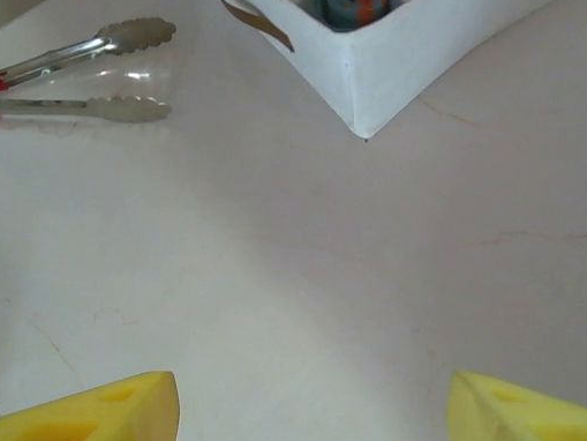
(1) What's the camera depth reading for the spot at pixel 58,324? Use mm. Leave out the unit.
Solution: 347
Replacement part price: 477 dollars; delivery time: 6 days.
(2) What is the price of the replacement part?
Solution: 477 dollars
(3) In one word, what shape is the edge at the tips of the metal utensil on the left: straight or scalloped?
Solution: Scalloped
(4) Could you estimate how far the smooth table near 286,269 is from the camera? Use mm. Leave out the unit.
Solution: 341
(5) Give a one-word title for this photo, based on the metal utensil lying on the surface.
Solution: Tongs
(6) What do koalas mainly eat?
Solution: Koalas mainly eat eucalyptus leaves.
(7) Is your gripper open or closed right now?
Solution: It's open
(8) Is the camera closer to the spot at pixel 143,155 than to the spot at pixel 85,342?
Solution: No
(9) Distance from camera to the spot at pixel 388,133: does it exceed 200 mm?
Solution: Yes
